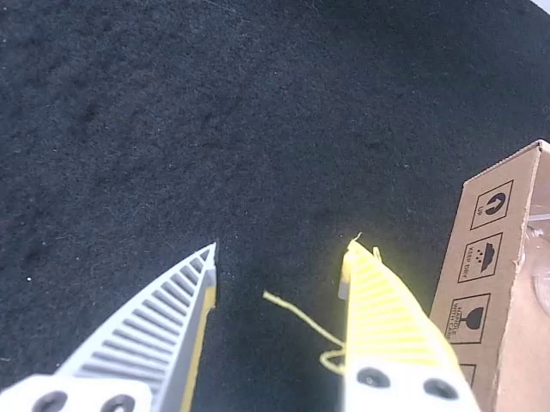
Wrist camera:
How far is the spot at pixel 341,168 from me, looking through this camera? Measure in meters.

I'd estimate 0.216 meters.

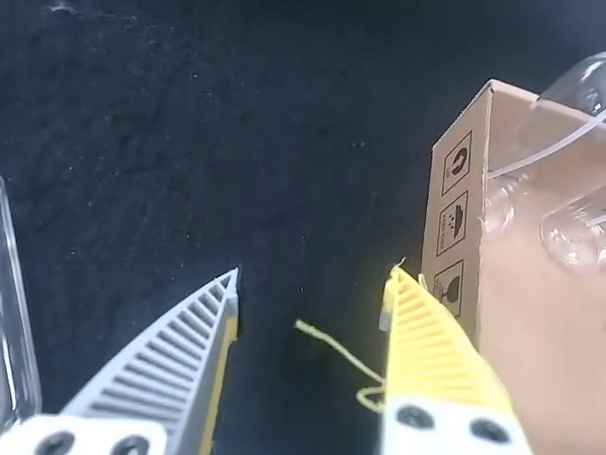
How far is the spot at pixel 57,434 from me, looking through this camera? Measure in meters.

I'd estimate 0.070 meters.

